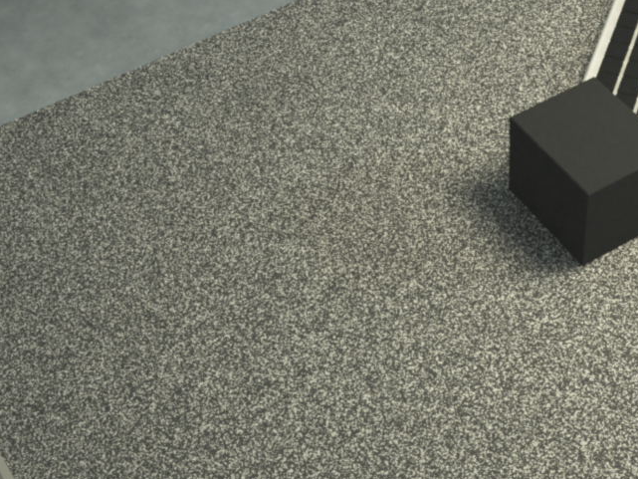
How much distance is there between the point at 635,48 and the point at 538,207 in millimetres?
182

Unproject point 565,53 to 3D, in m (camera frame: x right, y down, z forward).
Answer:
(0.199, -0.150, 0.948)

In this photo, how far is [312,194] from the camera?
2.881 feet

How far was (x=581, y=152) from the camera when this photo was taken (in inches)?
30.47

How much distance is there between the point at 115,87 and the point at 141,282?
0.704ft

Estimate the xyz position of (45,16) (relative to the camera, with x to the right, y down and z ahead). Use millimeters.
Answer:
(-579, -472, 2532)

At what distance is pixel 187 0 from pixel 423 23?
159.7cm

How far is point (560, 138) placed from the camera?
0.785m

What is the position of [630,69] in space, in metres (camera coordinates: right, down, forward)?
(0.240, -0.131, 0.902)

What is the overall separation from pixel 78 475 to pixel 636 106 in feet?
1.574

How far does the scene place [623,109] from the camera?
31.34 inches

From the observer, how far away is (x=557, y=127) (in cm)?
79.2

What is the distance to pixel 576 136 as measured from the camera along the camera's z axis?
0.784 meters

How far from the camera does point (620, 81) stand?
89.9 centimetres

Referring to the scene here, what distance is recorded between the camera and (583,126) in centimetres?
78.9

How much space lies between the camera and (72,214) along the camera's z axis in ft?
2.931
